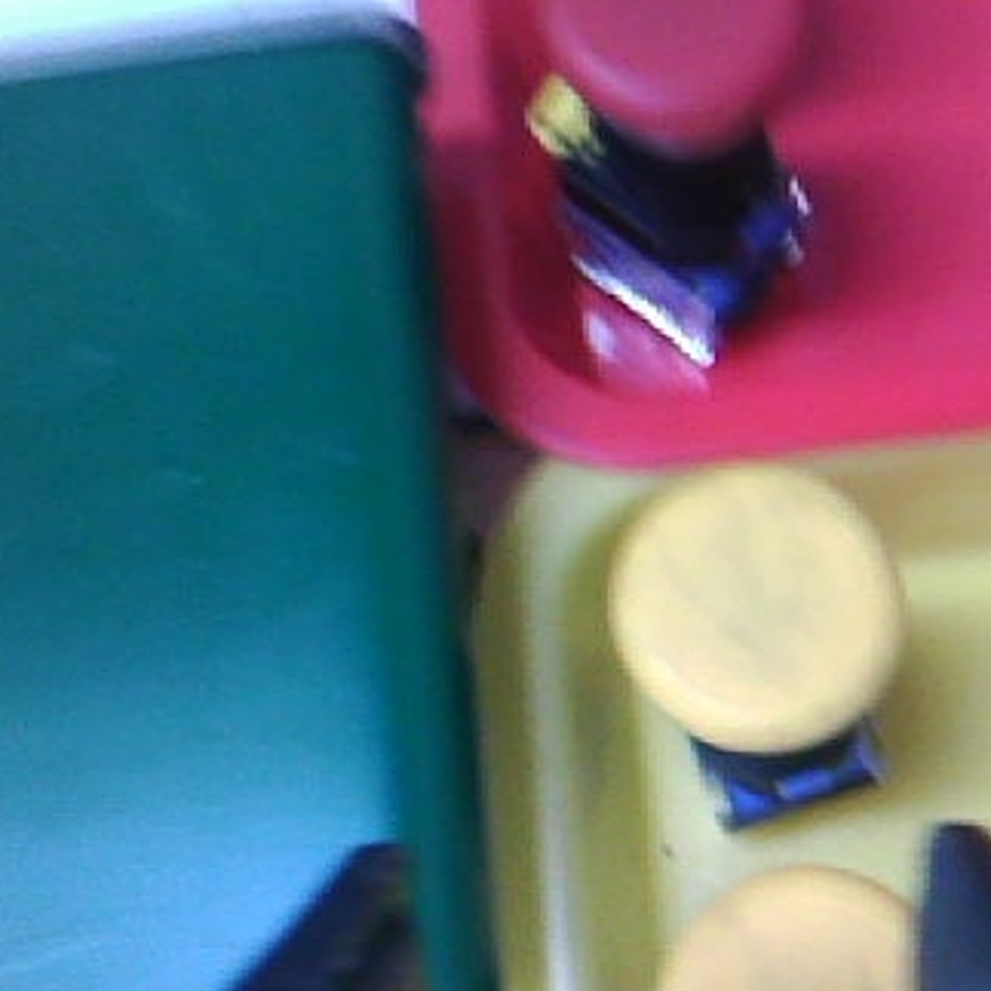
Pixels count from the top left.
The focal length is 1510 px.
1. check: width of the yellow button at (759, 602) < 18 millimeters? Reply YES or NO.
NO.
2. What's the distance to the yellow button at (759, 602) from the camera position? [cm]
Approx. 19.5 centimeters.
